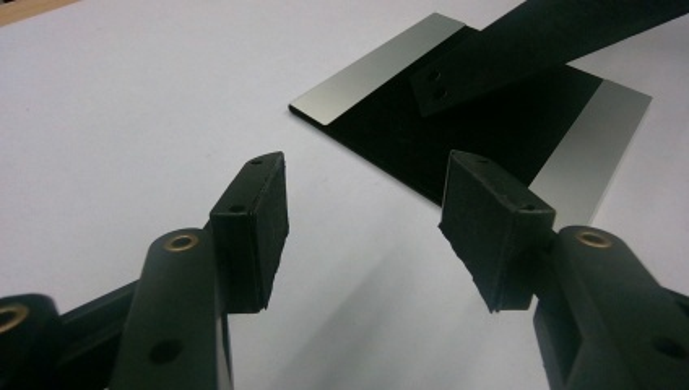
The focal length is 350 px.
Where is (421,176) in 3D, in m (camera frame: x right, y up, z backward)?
(0.040, 0.009, -0.178)

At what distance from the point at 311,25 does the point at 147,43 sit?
0.407 ft

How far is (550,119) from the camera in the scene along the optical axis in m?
0.209

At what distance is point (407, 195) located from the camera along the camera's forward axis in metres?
0.173

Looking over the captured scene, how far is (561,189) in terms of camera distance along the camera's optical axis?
7.02 inches

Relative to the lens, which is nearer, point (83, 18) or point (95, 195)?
point (95, 195)

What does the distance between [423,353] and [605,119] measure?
18.8 centimetres

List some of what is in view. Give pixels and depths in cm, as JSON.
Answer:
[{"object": "plate", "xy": [407, 138], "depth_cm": 19.5}]

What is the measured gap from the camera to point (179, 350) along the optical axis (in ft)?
0.168

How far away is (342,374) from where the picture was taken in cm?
12.2

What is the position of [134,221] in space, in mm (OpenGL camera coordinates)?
(-95, -12, -159)

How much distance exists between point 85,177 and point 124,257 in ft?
0.189

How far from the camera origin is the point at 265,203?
8.4cm

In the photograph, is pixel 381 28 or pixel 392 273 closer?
pixel 392 273

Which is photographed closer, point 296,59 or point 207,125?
point 207,125

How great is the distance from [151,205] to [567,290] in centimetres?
16.6

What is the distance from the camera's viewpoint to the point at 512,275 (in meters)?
0.079

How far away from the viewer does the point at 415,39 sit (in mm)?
269
